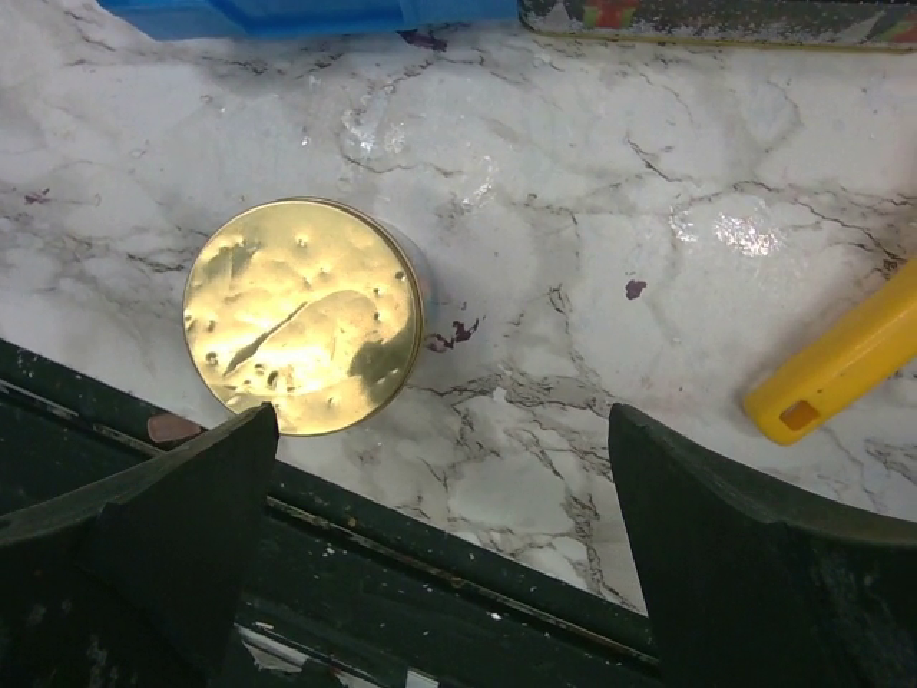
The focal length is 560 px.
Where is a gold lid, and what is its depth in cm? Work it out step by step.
Pixel: (304, 307)
Opposite edges: (194, 267), (413, 363)
Size in pixels = √((413 − 194)² + (363 − 267)²) = 239 px
Actual size ≈ 8.2 cm
Depth = focal length × actual size / size in pixels = 560 × 8.2 / 239 = 19.2 cm
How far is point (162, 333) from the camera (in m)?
0.276
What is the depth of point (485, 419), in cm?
26.2
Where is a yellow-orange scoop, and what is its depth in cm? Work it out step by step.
Pixel: (870, 343)
Opposite edges: (828, 333), (872, 386)
Size in pixels = √((872 − 828)² + (386 − 333)²) = 69 px
Actual size ≈ 2.5 cm
Depth = focal length × actual size / size in pixels = 560 × 2.5 / 69 = 20.3 cm
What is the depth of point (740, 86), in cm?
23.1
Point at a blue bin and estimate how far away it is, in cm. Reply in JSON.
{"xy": [250, 22], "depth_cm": 21.8}
